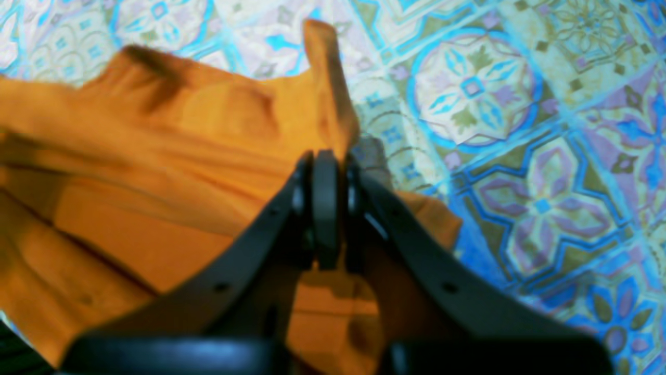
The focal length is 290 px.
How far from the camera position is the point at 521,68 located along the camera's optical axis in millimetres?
197

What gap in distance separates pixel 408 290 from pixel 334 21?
0.21 m

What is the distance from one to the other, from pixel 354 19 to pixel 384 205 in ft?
0.60

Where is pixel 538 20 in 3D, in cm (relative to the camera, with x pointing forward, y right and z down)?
(20.0, 14.6, -12.0)

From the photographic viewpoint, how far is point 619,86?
19.0 cm

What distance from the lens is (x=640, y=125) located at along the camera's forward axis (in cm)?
18.5

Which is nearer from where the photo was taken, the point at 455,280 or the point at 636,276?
the point at 455,280

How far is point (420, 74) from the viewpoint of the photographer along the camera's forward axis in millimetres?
203

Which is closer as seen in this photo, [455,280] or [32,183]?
[455,280]

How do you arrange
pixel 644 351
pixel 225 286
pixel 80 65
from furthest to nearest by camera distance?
1. pixel 80 65
2. pixel 644 351
3. pixel 225 286

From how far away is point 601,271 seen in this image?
0.578 feet

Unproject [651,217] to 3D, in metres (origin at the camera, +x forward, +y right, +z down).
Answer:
(0.178, 0.202, 0.018)

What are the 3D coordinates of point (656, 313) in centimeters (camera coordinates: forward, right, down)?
(17.0, 19.8, 7.5)

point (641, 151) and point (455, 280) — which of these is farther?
point (641, 151)

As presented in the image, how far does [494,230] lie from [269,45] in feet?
0.68

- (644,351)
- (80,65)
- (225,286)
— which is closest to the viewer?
(225,286)

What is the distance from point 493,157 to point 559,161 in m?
0.04

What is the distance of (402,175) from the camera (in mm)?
196

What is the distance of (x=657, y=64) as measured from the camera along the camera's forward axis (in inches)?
7.47

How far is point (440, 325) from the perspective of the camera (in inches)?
2.15

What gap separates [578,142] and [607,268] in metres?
0.08

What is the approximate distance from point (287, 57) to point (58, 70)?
193 millimetres

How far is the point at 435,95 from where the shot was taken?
0.20m
